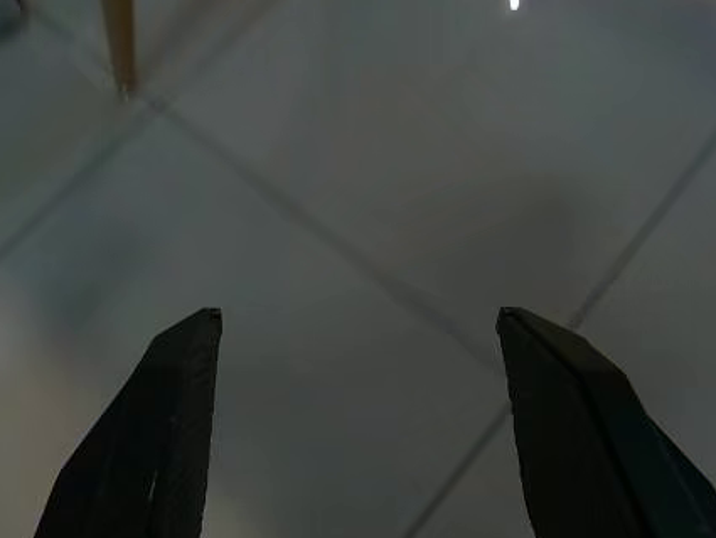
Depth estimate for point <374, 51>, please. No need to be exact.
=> The distance from the camera to point <374, 51> is 93 centimetres.
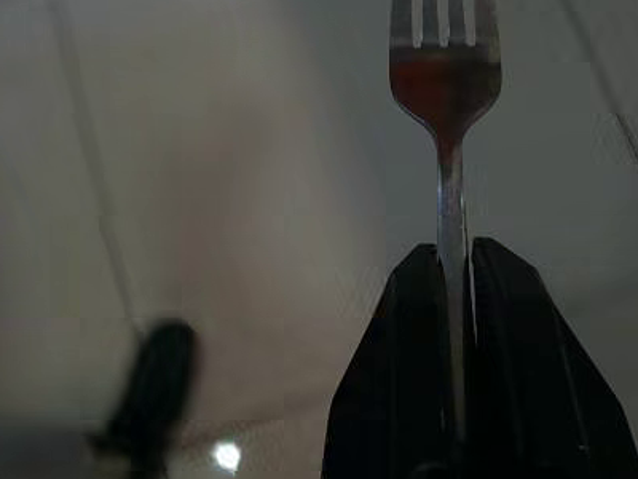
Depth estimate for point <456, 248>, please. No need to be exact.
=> The distance from the camera to point <456, 248> is 9 centimetres.
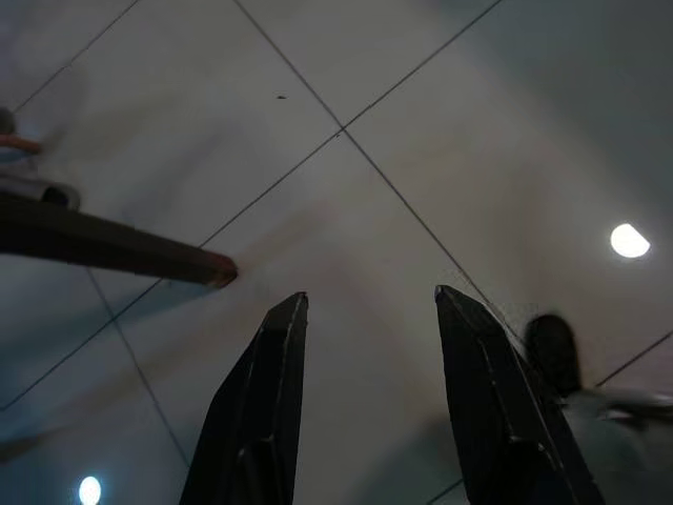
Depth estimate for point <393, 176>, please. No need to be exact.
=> The distance from the camera to point <393, 176> is 77 centimetres.
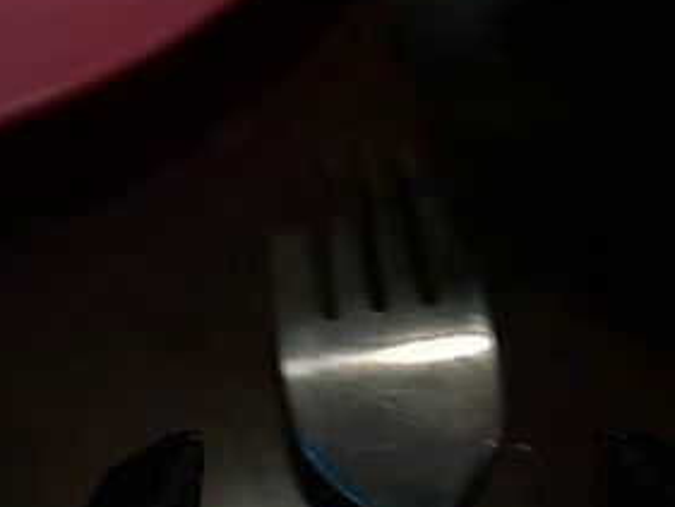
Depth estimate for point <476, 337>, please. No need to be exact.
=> The distance from the camera to point <476, 337> is 11 centimetres.
